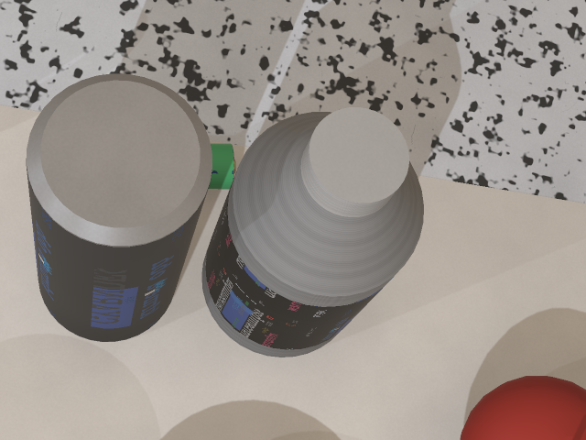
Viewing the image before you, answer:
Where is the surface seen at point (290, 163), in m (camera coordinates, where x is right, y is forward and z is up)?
(-0.001, 0.357, 0.017)

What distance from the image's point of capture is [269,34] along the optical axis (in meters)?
0.50

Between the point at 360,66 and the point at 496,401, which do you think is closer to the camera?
the point at 496,401

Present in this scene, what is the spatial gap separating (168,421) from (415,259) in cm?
12.1

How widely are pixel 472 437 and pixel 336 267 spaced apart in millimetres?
105

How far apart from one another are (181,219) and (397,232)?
0.242 feet

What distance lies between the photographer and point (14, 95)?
18.59 inches

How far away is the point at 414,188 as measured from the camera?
377 mm

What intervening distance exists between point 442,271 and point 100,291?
16.5 centimetres

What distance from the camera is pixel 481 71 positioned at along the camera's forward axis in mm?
515

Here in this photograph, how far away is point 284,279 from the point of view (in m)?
0.37

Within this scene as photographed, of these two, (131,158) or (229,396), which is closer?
(131,158)

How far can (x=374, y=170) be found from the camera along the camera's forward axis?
0.34 m

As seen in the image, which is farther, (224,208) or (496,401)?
(496,401)

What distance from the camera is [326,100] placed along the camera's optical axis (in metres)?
0.50

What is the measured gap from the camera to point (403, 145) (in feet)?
1.12

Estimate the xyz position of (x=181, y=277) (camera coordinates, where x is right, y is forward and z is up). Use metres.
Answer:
(-0.044, 0.461, -0.023)
